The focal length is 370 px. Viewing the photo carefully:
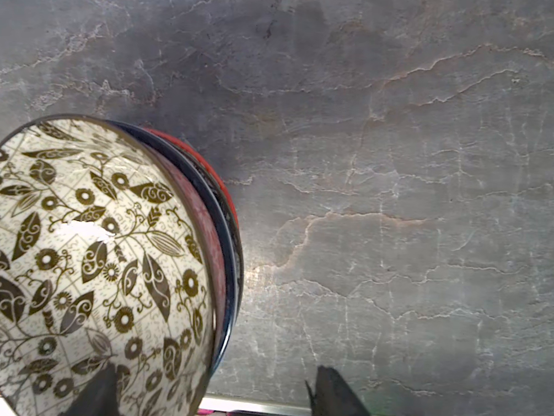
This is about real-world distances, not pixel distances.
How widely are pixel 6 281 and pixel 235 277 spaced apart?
10.2 centimetres

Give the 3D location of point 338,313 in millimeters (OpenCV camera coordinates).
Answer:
(41, 69, 282)

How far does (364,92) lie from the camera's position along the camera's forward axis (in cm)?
24.9

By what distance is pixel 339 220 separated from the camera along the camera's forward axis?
0.874ft

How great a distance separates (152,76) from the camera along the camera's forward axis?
0.733ft

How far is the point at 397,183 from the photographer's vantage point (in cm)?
26.7

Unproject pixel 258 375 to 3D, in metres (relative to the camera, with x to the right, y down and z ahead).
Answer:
(-0.016, 0.114, 0.284)

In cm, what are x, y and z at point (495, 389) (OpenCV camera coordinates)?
(15.7, 12.4, 31.7)

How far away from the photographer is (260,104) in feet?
0.785

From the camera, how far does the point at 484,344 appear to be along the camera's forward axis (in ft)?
1.006

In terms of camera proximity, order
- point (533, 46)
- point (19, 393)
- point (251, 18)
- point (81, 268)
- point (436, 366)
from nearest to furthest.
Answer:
point (19, 393)
point (81, 268)
point (251, 18)
point (533, 46)
point (436, 366)

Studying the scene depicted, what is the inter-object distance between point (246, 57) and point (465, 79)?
0.142 meters

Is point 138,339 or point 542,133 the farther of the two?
point 542,133

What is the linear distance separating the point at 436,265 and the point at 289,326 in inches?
4.35

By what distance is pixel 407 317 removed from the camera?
0.292 m

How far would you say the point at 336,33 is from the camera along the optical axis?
237 millimetres

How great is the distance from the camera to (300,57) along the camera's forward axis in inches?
9.32

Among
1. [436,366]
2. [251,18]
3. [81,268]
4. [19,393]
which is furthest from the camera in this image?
[436,366]

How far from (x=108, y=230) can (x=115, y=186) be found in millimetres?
23

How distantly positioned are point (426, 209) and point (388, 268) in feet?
0.149

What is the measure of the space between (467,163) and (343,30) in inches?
4.64

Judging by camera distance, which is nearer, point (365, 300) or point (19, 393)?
point (19, 393)
